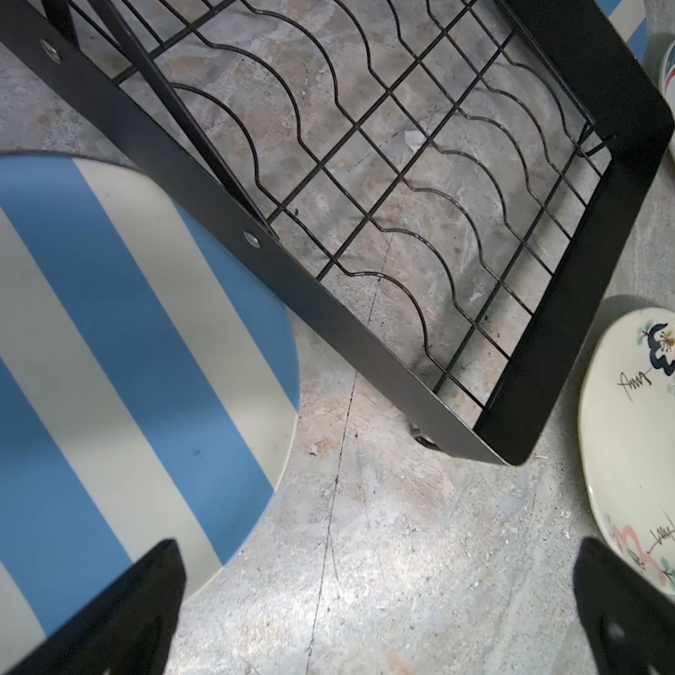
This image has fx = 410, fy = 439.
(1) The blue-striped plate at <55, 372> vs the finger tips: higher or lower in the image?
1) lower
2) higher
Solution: 2)
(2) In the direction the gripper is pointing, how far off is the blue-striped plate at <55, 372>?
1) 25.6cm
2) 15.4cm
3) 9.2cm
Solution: 3)
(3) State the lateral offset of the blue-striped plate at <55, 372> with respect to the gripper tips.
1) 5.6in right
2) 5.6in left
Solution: 2)
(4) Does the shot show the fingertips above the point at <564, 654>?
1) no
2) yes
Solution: 2)
